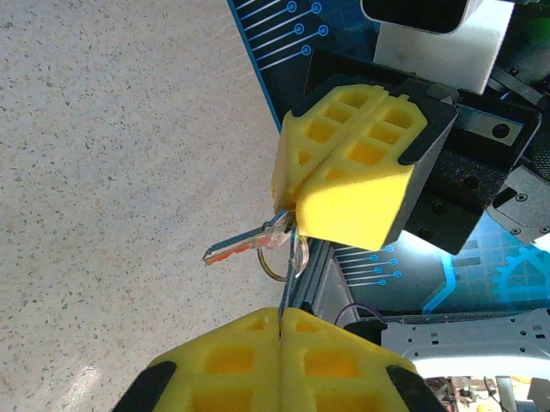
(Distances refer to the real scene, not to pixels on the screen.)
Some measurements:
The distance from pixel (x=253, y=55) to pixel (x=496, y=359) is 60 cm.
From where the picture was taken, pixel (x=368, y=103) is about 13 cm away.
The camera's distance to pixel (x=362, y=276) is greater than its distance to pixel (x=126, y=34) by 46 cm.
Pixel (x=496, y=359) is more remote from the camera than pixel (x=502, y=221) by 16 cm.
